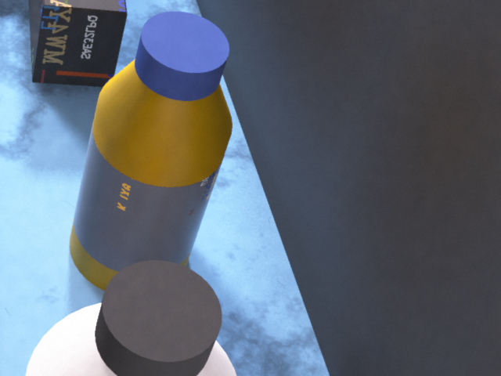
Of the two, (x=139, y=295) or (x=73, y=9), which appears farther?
(x=73, y=9)

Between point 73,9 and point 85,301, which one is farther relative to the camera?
point 73,9

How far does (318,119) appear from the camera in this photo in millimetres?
424

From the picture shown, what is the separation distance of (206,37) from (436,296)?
0.376ft

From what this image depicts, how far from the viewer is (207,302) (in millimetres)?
271

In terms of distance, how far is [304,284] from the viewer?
0.446 metres

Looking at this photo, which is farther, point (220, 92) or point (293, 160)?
point (293, 160)

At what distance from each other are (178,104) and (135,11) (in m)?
0.191

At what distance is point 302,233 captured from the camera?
0.445 m

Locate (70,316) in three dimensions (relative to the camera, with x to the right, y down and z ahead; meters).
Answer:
(-0.050, 0.036, 0.303)

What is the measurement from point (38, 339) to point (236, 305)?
3.19 inches

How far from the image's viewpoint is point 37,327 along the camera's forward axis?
408 millimetres

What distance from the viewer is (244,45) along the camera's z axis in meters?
0.496

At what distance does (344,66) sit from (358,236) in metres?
0.063

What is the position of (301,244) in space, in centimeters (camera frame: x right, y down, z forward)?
(2.1, 2.3, 44.6)

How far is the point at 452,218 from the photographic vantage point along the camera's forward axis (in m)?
0.336

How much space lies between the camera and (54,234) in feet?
1.437

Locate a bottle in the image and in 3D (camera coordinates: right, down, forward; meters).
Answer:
(153, 150), at (-0.033, -0.013, 0.367)
